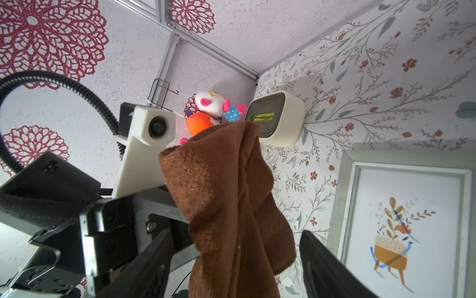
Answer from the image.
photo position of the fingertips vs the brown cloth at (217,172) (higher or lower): Lower
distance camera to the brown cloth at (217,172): 9.9 centimeters
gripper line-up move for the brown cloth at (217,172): Left by 1.2 centimeters; up by 3.1 centimeters
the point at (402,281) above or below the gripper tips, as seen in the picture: Below
